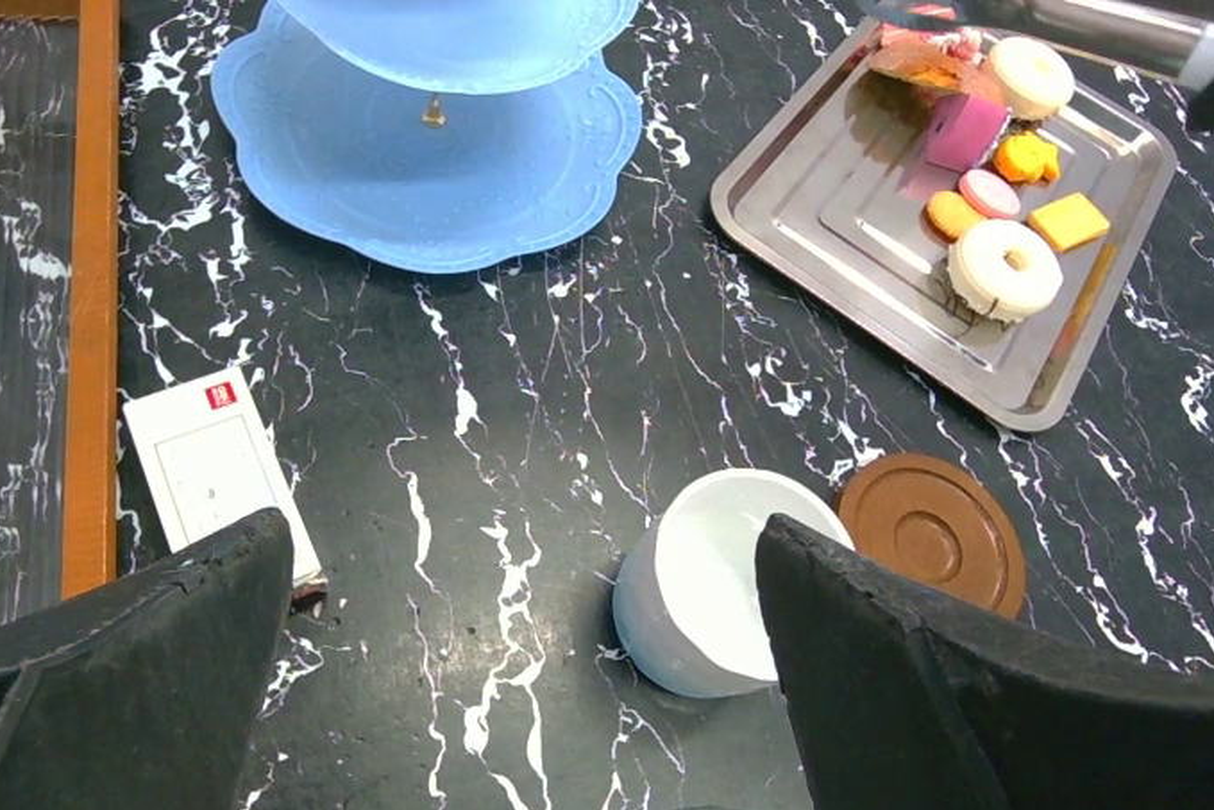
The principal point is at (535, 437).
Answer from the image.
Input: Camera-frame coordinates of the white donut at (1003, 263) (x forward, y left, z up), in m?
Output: (0.484, -0.296, 0.109)
